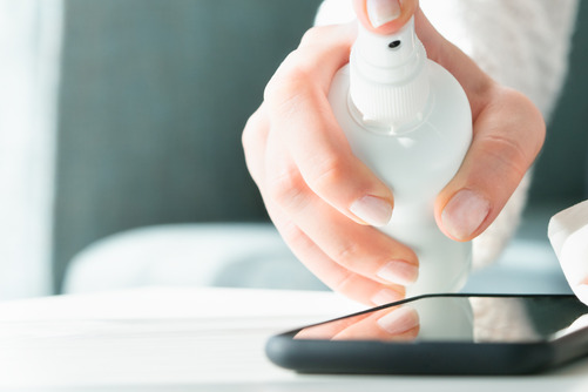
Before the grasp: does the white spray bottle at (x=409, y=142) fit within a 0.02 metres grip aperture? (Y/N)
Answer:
N.
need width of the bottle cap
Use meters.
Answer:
Approx. 0.027 metres.
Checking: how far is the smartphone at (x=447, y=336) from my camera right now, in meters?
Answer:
Approx. 0.420 metres.
